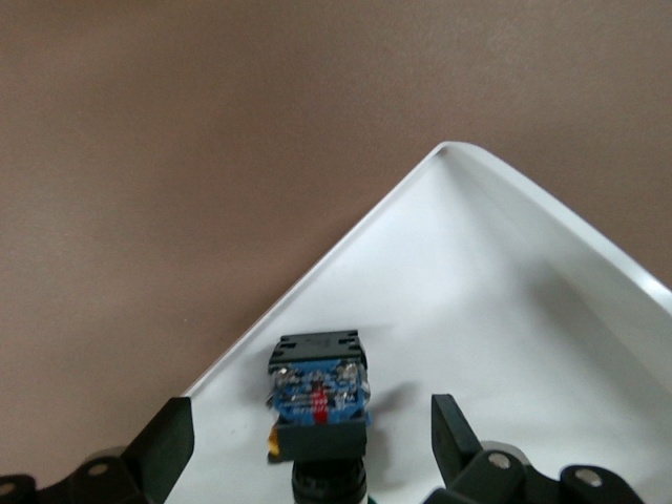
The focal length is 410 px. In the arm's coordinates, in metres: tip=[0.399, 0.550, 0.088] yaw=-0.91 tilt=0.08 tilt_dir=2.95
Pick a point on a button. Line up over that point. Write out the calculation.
Button: pixel (317, 391)
Spot straight below the gripper: (317, 376)
Offset right in the picture ≈ 0.001 m
Offset up in the picture ≈ -0.006 m
Picture right, in the arm's axes = (cos(yaw), sin(yaw)) = (cos(-0.91), sin(-0.91)) = (0.614, -0.790)
Picture up, in the arm's axes = (-sin(yaw), cos(yaw)) = (0.790, 0.614)
Move = offset right · picture right + offset up · picture up = 0.001 · (0.614, -0.790) + (-0.006) · (0.790, 0.614) = (-0.004, -0.004) m
Goal = tip + move = (0.399, 0.550) + (-0.004, -0.004) = (0.395, 0.546) m
Length of the move = √((-0.004)² + (-0.004)²) = 0.006 m
Lined up to begin with (within 0.02 m)? 0.006 < 0.02, so yes
